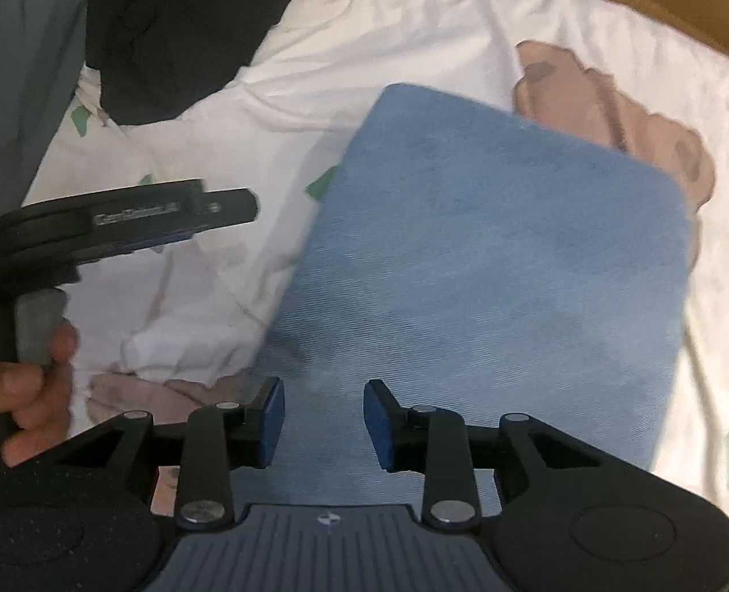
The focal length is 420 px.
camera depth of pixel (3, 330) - 131 mm
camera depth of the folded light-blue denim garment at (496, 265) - 235 mm
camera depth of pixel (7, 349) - 133 mm
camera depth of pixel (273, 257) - 323 mm
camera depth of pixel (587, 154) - 224 mm
